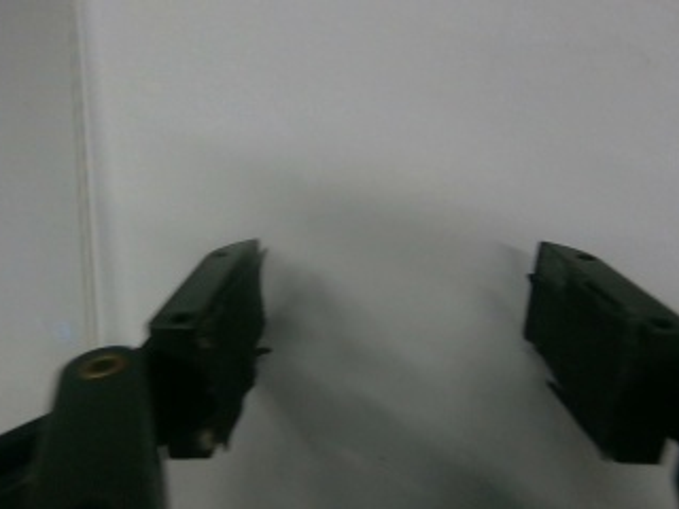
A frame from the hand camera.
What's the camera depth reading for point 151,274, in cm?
11.3
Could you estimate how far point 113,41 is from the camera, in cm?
15.7
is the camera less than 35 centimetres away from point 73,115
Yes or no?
yes
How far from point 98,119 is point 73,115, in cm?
0.8
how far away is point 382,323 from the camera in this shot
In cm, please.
11.0
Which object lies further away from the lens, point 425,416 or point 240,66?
point 240,66
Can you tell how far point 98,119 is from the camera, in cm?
14.1
